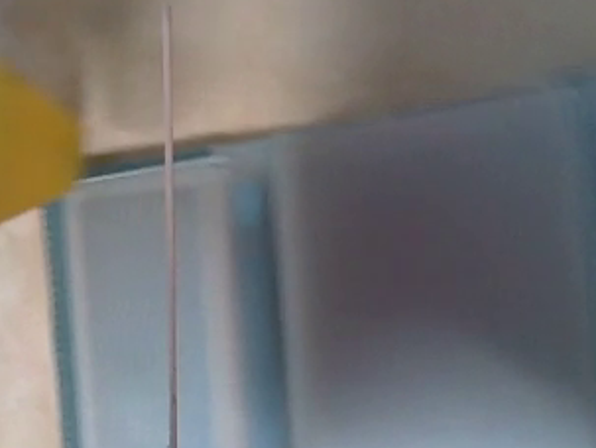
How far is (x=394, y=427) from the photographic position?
5.38 inches

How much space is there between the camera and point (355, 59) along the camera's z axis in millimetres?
150

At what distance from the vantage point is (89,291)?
0.20 meters

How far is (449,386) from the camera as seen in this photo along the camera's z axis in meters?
0.13

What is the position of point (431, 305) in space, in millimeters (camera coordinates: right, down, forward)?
(22, 14, 136)

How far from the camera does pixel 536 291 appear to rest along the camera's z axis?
0.13 m

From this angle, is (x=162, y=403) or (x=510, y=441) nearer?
(x=510, y=441)

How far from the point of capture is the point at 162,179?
0.574ft

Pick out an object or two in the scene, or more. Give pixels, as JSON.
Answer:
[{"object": "dark red card", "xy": [170, 246]}]

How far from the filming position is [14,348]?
0.22 metres

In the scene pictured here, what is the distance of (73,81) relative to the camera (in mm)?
201

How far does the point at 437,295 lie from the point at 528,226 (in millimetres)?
18

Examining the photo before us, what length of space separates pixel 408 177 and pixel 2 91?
0.08 meters

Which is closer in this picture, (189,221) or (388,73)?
(388,73)

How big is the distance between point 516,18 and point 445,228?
0.04 meters

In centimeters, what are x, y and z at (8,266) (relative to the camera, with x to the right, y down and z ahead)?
(-8.7, 1.3, 22.2)

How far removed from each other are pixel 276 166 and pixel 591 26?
6.1 centimetres

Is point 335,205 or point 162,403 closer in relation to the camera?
point 335,205
